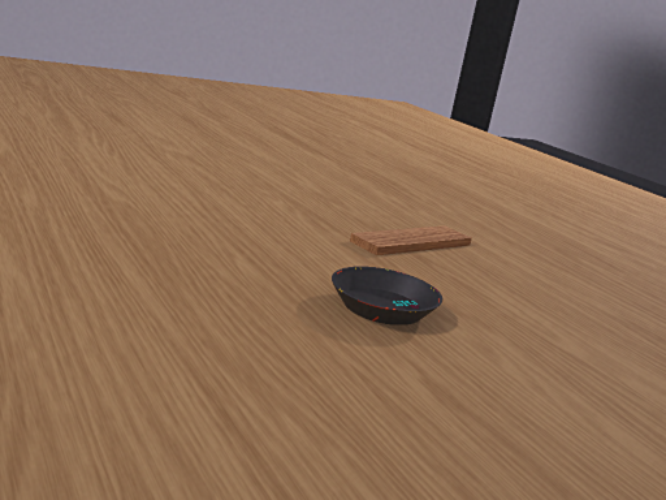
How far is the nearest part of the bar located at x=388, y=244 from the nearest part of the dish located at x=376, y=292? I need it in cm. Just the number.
6.3
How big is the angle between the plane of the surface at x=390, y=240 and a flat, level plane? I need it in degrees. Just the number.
2
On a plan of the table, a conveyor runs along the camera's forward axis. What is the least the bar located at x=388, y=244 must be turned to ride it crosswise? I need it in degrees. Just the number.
40
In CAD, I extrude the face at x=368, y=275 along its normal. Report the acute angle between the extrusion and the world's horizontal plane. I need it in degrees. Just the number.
36
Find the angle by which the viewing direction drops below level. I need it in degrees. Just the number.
18
